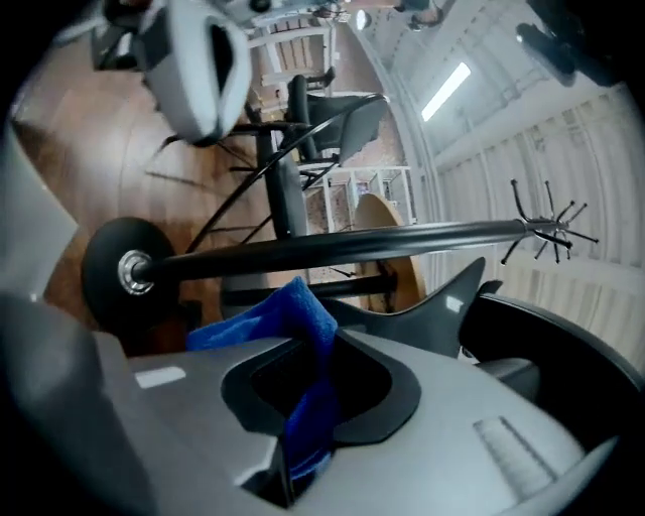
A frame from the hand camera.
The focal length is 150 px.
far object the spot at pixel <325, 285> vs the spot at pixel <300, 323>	the spot at pixel <325, 285>
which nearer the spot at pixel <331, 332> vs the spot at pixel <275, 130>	the spot at pixel <331, 332>
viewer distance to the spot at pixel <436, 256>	247 cm
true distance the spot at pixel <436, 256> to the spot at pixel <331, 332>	317 cm
